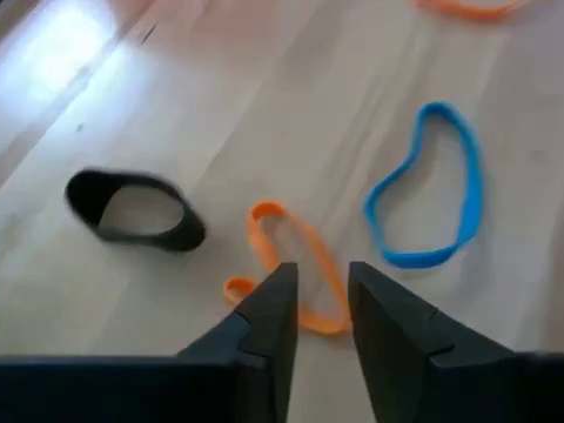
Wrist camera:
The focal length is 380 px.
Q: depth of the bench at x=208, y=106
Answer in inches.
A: Roughly 7.2 inches
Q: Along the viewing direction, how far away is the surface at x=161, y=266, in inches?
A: Roughly 6.1 inches
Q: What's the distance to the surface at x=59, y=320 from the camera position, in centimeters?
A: Roughly 15.3 centimeters
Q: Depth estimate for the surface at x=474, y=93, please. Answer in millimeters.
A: Roughly 164 millimeters
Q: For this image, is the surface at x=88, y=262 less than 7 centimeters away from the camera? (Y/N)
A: N
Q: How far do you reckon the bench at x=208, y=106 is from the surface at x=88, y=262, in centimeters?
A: Roughly 8.8 centimeters
